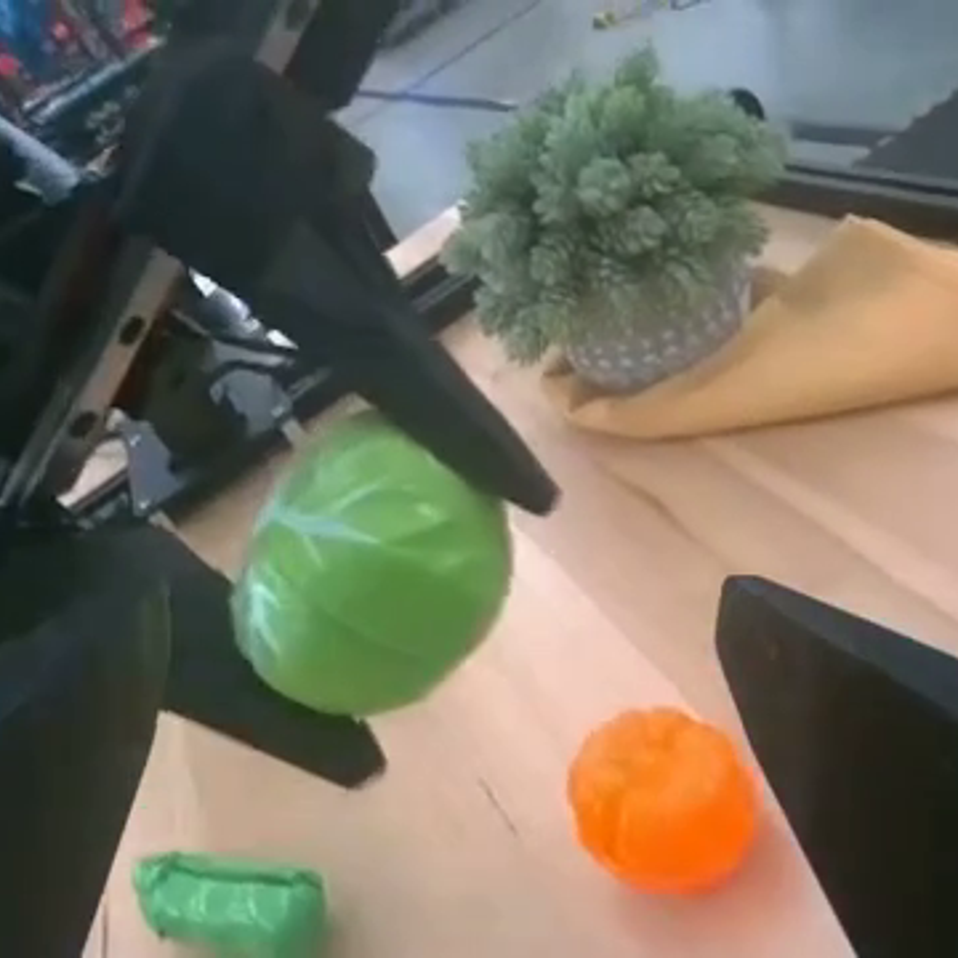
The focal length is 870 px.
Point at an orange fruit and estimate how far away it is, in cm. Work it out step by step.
Location: (661, 783)
Edges: (570, 800), (757, 800)
Size in pixels = 757 - 570 = 187 px
Real size ≈ 5.1 cm
Depth = focal length · real size / size in pixels = 870 · 5.1 / 187 = 23.7 cm
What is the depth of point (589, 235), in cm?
35.4
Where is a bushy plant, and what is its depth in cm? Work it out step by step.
Location: (608, 230)
Edges: (478, 304), (746, 116)
Size in pixels = √((746 - 478)² + (304 - 116)²) = 327 px
Real size ≈ 13.5 cm
Depth = focal length · real size / size in pixels = 870 · 13.5 / 327 = 35.9 cm
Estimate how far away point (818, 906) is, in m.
0.230
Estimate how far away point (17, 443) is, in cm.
16.1
